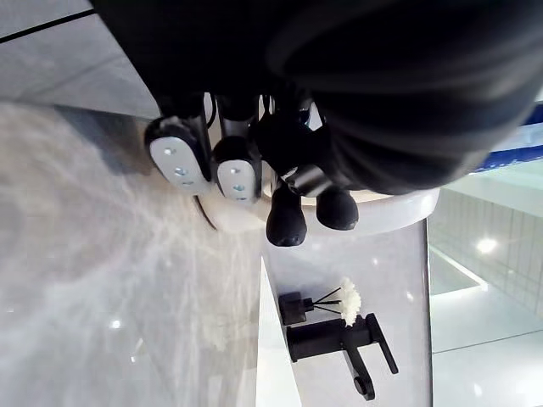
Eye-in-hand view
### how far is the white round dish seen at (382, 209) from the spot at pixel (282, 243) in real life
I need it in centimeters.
They're about 8.2 cm apart.

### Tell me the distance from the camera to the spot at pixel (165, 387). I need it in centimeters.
Approximately 8.4 cm.

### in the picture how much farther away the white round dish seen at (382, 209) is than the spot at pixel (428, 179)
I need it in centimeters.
My estimate is 10.1 cm.

